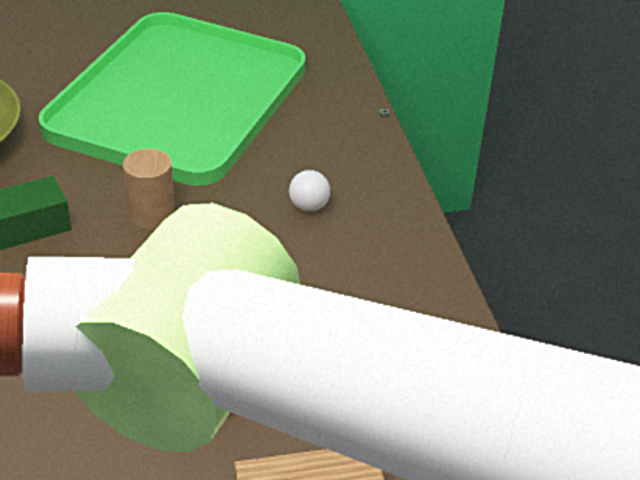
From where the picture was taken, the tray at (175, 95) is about 3.9 ft away.
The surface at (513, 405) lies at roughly 1.1 ft from the camera.
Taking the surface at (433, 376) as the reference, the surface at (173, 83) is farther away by 2.8 ft.
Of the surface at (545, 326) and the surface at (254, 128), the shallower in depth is the surface at (254, 128).
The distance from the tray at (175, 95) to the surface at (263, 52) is 0.4 ft.
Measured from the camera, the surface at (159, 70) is 4.1 ft away.
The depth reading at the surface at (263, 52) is 4.2 ft.
